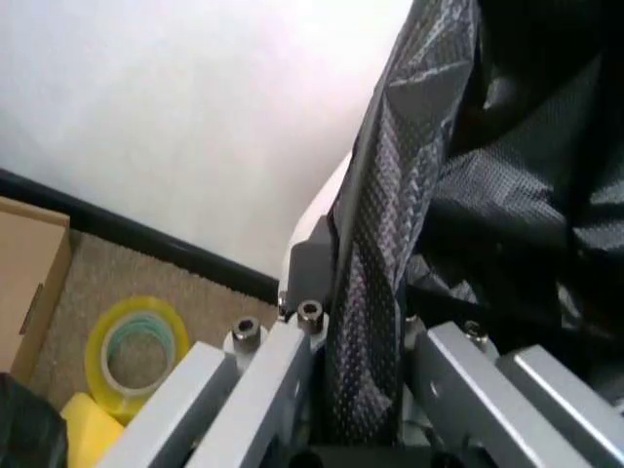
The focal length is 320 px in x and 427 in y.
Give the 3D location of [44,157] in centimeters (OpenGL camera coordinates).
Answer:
(-35.4, 7.9, -41.5)

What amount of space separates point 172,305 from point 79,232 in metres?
0.163

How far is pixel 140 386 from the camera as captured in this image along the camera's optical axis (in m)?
0.432

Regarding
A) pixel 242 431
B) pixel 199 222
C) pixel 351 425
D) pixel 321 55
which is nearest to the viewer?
pixel 242 431

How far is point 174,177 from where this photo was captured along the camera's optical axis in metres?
0.426

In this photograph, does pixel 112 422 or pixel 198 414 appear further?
pixel 112 422

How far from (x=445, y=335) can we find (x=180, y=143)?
15.07 inches

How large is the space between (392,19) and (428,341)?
285mm

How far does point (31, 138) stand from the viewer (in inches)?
15.71

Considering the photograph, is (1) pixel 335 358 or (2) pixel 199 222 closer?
(1) pixel 335 358

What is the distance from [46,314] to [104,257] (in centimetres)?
9.8

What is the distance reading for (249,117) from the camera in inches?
14.50

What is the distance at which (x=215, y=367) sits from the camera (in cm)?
7.6

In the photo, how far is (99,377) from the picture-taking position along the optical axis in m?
0.386

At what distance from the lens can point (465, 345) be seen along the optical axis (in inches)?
3.12

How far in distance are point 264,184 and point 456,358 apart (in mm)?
372

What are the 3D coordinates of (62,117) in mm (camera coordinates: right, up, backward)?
(-300, 109, -378)

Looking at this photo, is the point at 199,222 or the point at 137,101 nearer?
the point at 137,101

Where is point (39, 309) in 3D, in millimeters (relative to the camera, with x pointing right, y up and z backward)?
(-335, -67, -386)

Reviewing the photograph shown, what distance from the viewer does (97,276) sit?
469 millimetres

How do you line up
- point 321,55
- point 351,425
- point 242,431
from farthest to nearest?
1. point 321,55
2. point 351,425
3. point 242,431

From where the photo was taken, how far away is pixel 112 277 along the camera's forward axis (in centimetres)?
47.8

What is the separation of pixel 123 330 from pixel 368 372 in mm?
447
